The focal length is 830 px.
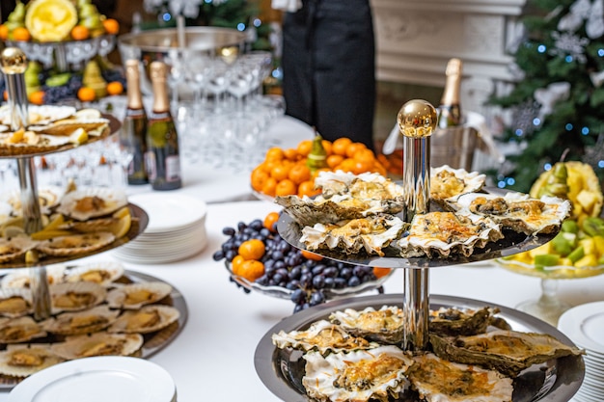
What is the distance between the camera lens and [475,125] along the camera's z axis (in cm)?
257

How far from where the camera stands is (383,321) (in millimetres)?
1168

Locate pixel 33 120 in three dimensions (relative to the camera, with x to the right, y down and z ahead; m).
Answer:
(-0.49, -0.15, 1.51)

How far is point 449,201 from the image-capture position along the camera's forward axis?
1.11 meters

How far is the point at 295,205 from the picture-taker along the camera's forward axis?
3.45 ft

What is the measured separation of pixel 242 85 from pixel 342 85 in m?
1.12

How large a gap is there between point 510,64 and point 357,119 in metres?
1.04

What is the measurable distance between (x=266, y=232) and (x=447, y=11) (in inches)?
127

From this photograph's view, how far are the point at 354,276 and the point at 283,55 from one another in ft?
8.53

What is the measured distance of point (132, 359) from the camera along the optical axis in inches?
47.1

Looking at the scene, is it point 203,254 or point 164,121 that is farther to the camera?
point 164,121

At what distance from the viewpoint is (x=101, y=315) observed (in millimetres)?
1572

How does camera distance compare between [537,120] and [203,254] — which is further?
[537,120]

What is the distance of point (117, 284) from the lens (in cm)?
174

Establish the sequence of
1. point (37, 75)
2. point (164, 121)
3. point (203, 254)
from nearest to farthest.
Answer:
point (203, 254) → point (164, 121) → point (37, 75)

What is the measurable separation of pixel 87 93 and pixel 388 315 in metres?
2.16

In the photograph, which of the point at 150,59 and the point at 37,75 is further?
the point at 37,75

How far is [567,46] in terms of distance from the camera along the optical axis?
3469mm

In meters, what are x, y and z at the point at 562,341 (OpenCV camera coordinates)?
(0.35, 0.19, 1.12)

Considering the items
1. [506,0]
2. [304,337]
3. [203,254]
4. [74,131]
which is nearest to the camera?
[304,337]

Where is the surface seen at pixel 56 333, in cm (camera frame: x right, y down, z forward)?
(-45, 24, 152)

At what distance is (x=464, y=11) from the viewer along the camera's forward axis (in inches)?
174

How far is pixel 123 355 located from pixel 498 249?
72 cm
